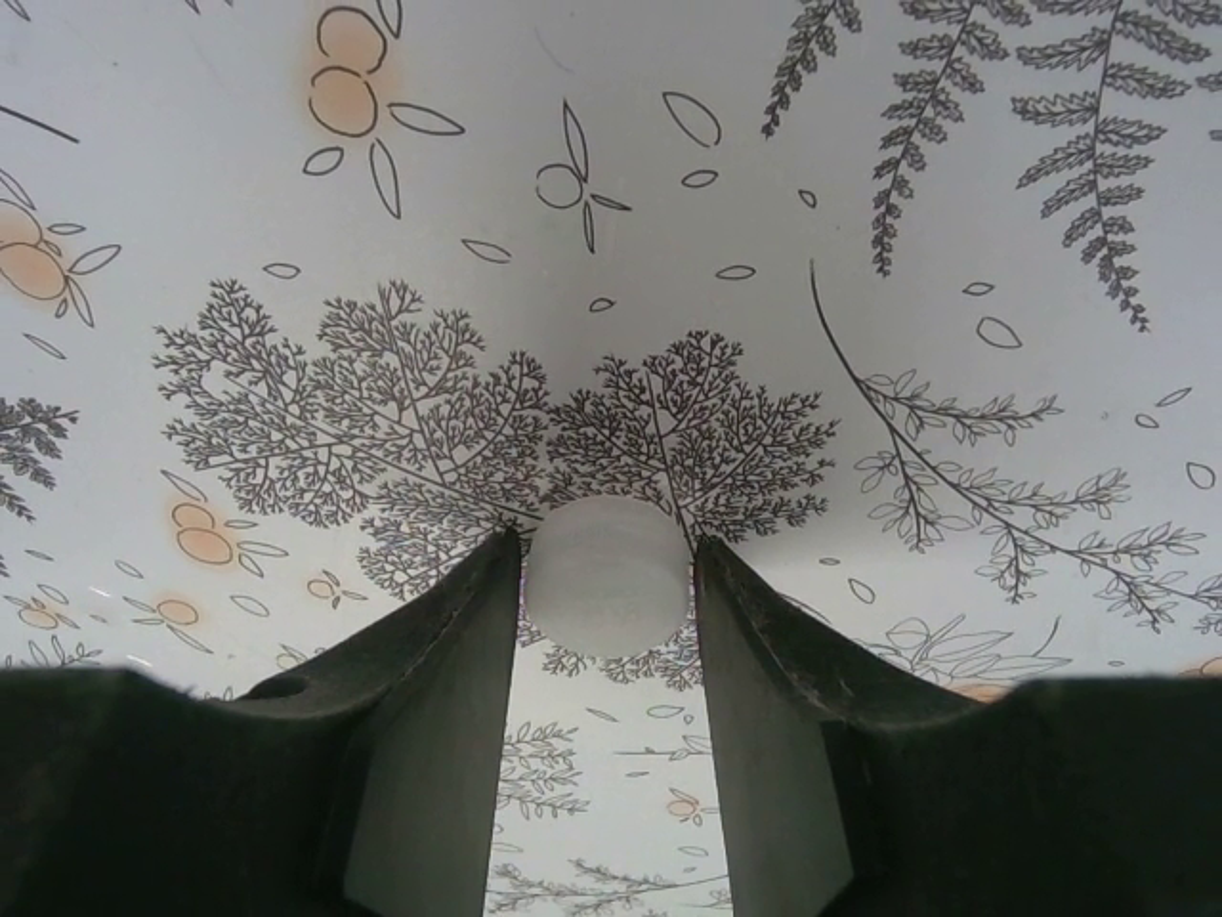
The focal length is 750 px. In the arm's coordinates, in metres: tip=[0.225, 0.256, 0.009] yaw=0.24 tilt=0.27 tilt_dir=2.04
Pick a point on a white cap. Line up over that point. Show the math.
White cap: pixel (608, 597)
Going straight down, the gripper lands at: (606, 552)
Offset right in the picture ~ 0.002 m
Offset up in the picture ~ 0.000 m
Picture right, in the arm's axes = (cos(yaw), sin(yaw)) = (cos(0.24), sin(0.24)) = (0.971, 0.238)
Picture up, in the arm's axes = (-sin(yaw), cos(yaw)) = (-0.238, 0.971)
Move = offset right * picture right + offset up * picture up = 0.002 * (0.971, 0.238) + 0.000 * (-0.238, 0.971) = (0.002, 0.000) m
New position = tip + move = (0.225, 0.256) + (0.002, 0.000) = (0.227, 0.256) m
Distance to move = sqrt(0.002**2 + 0.000**2) = 0.002 m
Lined up before the move (within 0.02 m)? 0.002 < 0.02, so yes
